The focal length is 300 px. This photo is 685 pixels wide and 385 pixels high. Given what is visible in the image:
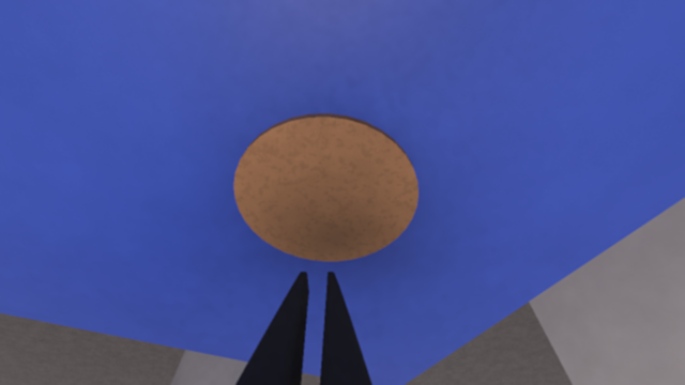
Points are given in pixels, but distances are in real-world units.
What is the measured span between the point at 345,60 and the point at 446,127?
2.16 inches

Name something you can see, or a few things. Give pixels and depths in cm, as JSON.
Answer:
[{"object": "coaster", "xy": [325, 187], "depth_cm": 15.4}]

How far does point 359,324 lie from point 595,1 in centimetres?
23.6

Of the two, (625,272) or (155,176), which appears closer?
(155,176)

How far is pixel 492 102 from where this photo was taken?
129 millimetres

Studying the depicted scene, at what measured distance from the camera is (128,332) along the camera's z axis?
10.15 inches

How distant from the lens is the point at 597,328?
1.522ft

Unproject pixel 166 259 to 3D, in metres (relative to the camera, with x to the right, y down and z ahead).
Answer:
(-0.116, 0.044, 0.197)

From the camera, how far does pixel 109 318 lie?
244mm

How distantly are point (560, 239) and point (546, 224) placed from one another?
0.060 feet

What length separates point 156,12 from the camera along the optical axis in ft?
0.36

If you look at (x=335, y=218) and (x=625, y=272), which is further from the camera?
(x=625, y=272)

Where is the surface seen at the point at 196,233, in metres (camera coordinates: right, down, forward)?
(-0.089, 0.025, 0.182)

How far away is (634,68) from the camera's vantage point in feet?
0.40

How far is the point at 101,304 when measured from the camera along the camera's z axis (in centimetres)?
23.2

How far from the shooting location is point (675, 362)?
37.6cm

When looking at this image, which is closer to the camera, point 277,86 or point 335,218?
point 277,86

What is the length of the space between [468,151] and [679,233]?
0.49 meters
